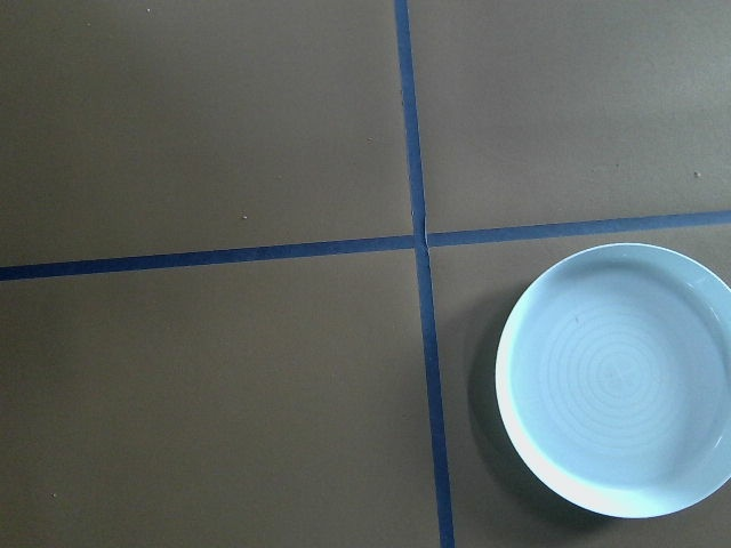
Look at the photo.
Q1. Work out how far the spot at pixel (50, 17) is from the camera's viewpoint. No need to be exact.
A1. Somewhere near 40 cm.

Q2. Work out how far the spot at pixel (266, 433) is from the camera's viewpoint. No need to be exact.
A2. Somewhere near 38 cm.

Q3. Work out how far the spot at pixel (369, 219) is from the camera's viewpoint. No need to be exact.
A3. Somewhere near 39 cm.

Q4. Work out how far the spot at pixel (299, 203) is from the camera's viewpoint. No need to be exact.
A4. Somewhere near 39 cm.

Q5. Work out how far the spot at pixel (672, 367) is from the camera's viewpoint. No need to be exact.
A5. Somewhere near 38 cm.

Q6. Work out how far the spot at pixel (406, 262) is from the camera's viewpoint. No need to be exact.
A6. Somewhere near 39 cm.

